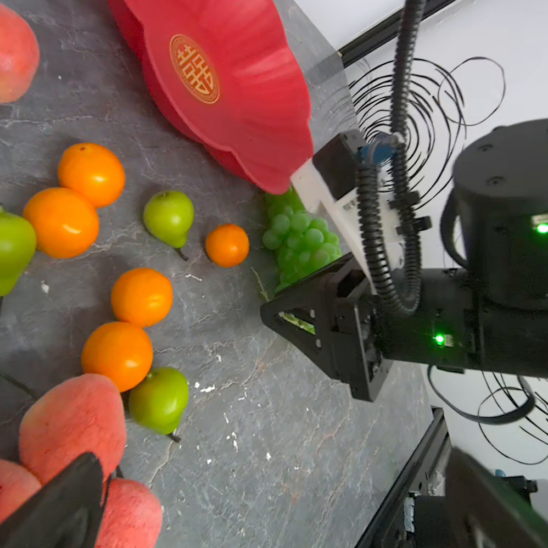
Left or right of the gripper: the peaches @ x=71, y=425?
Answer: Left
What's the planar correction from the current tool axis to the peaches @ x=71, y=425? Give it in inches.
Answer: Left 3.1 in, then down 1.2 in
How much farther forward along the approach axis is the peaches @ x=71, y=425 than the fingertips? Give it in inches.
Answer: Approx. 1.6 in
